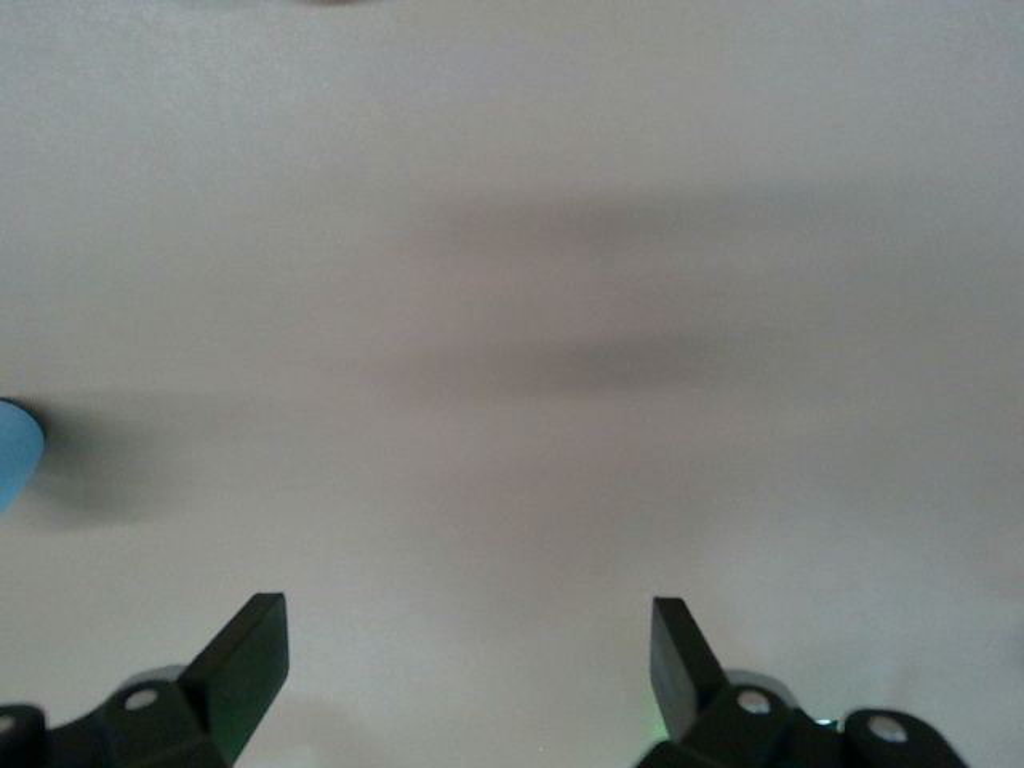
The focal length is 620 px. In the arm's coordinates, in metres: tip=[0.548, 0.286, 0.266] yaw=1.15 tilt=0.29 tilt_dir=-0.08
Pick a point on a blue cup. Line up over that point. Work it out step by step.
Blue cup: pixel (15, 450)
Spot straight below the gripper: (453, 322)
Error right in the picture ~ -0.272 m
Error up in the picture ~ -0.061 m
Picture right, in the arm's axes = (cos(yaw), sin(yaw)) = (cos(1.15), sin(1.15)) = (0.408, 0.913)
Picture up, in the arm's axes = (-sin(yaw), cos(yaw)) = (-0.913, 0.408)
Move = error right * picture right + error up * picture up = -0.272 * (0.408, 0.913) + (-0.061) * (-0.913, 0.408) = (-0.055, -0.273) m
New position = tip + move = (0.548, 0.286) + (-0.055, -0.273) = (0.493, 0.013) m
Distance to move = sqrt((-0.055)**2 + (-0.273)**2) = 0.278 m
Lined up already (within 0.02 m)? 0.278 >= 0.02, so no
